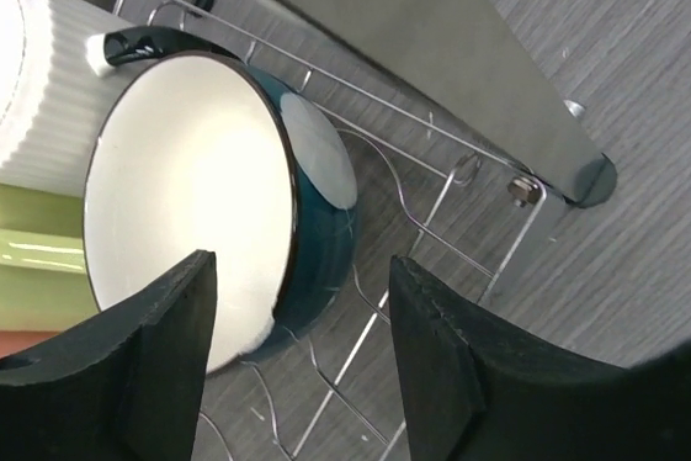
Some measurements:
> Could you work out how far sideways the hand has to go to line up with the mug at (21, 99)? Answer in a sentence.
Taken left-right from the claw, the mug at (21, 99) is located 10.3 cm left.
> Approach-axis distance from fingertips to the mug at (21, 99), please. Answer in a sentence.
In the gripper's forward direction, the gap from the tips to the mug at (21, 99) measures 7.0 cm.
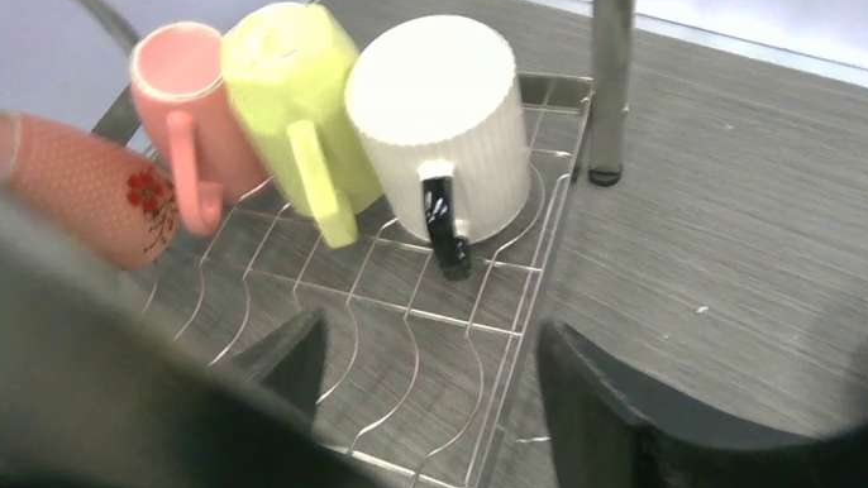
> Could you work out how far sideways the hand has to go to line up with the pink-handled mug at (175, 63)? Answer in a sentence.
Taken left-right from the claw, the pink-handled mug at (175, 63) is located 14.2 cm left.
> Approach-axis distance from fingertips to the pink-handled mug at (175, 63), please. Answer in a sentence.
In the gripper's forward direction, the gap from the tips to the pink-handled mug at (175, 63) measures 19.4 cm.
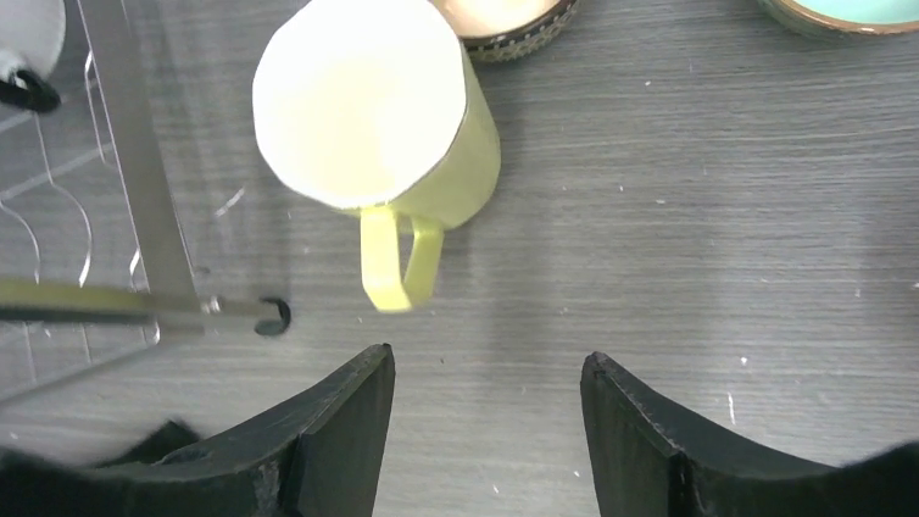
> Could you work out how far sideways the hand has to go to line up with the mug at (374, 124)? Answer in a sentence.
Taken left-right from the claw, the mug at (374, 124) is located 4.1 cm left.
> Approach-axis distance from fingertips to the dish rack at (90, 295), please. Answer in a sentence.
In the gripper's forward direction, the gap from the tips to the dish rack at (90, 295) measures 4.2 cm.
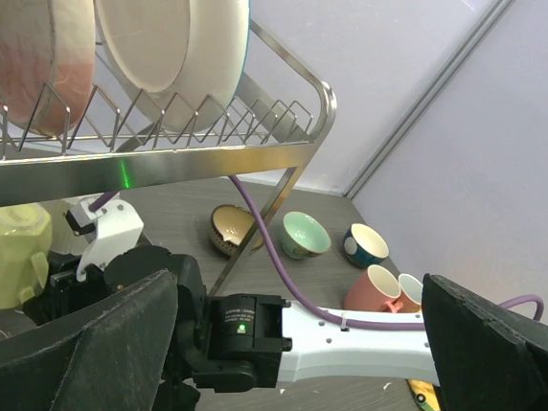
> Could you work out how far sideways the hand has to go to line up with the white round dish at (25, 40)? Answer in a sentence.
Taken left-right from the claw, the white round dish at (25, 40) is located 14.5 cm left.
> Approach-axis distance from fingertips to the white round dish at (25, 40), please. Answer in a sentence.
In the gripper's forward direction, the gap from the tips to the white round dish at (25, 40) measures 13.3 cm.
